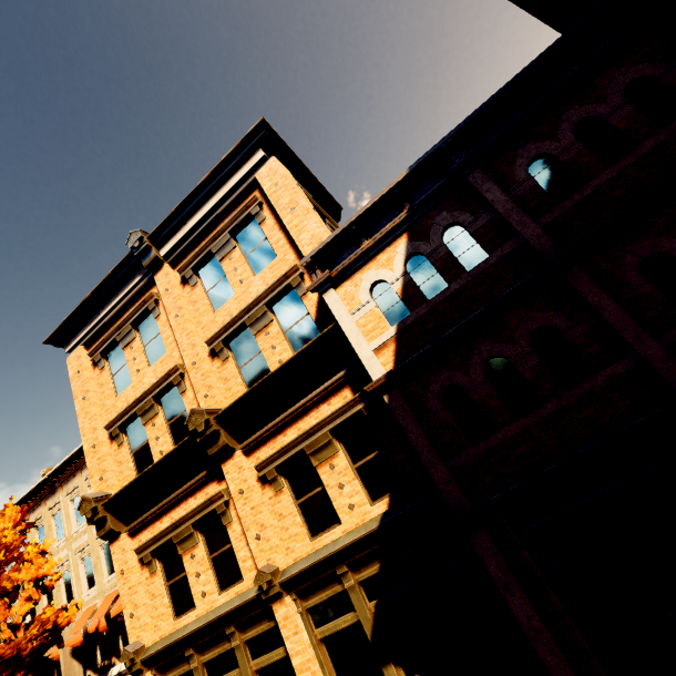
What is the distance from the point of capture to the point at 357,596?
757 centimetres

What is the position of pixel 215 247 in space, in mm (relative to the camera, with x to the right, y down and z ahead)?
(-3936, -2925, 11405)

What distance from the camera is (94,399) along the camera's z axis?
41.6 ft

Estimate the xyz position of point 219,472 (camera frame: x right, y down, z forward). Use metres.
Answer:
(-3.27, 3.72, 9.95)

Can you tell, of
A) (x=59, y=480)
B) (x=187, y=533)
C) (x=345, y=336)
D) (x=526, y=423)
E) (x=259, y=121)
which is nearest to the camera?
(x=526, y=423)

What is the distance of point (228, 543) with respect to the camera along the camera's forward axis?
955cm

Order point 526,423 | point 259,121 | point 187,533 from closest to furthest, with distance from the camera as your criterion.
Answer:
1. point 526,423
2. point 187,533
3. point 259,121

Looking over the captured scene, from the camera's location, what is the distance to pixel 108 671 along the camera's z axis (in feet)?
51.0

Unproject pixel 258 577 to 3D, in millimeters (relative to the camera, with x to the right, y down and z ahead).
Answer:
(-1792, 5425, 8152)

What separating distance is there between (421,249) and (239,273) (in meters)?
5.84

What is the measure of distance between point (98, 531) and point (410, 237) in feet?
40.7

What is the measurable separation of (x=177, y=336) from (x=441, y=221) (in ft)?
28.1

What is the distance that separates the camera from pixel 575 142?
665 centimetres

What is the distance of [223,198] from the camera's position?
11.5 meters

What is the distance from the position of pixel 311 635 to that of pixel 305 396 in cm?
518

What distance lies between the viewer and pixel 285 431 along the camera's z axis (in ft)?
30.3

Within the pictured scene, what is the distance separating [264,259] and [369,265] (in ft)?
13.0

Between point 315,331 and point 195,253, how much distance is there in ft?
17.4

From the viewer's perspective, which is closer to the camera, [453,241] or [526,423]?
[526,423]

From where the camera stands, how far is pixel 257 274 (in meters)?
10.6

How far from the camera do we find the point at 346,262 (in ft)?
27.1

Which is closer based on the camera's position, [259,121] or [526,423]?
[526,423]

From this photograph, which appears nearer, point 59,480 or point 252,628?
point 252,628
